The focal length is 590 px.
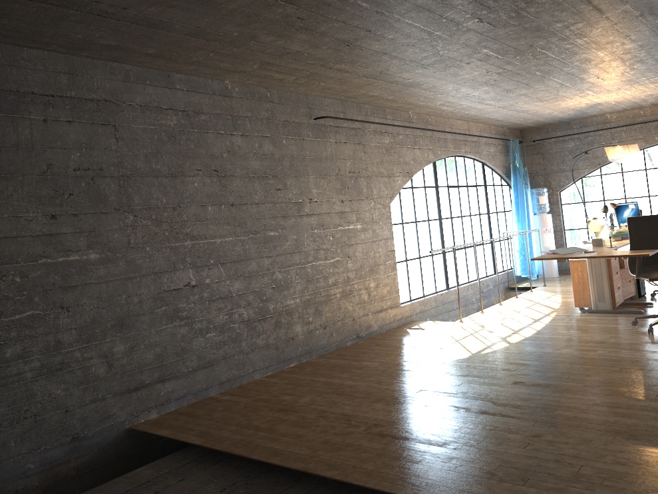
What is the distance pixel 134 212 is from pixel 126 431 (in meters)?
1.48

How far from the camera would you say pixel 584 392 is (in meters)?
3.84

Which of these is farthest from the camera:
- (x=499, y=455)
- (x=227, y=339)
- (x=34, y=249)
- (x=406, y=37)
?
(x=227, y=339)

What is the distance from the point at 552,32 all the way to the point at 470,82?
1.52m

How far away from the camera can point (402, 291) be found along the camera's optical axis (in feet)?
70.0

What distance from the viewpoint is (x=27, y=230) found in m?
3.60

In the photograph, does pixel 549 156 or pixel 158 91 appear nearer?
pixel 158 91

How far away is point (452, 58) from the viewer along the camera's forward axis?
4858 mm

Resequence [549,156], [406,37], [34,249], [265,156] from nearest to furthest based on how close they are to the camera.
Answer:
[34,249] < [406,37] < [265,156] < [549,156]

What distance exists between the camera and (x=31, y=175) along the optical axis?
362 centimetres

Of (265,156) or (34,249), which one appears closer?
(34,249)

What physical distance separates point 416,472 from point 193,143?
2929 millimetres

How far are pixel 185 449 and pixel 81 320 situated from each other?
1053 mm

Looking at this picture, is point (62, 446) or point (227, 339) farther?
point (227, 339)

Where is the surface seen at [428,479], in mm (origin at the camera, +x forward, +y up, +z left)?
(2847, -1075, -462)

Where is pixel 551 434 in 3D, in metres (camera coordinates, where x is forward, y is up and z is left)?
(3.22, -0.99, -1.18)

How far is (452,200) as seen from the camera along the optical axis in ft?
115

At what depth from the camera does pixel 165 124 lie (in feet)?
14.4

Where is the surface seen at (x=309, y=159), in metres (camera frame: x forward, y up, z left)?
(5.68, 0.85, 0.19)

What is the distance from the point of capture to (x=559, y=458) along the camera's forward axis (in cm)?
292

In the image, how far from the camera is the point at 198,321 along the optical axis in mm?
4573

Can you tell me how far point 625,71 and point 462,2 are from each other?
3.40 meters

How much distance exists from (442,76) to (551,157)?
5064 millimetres
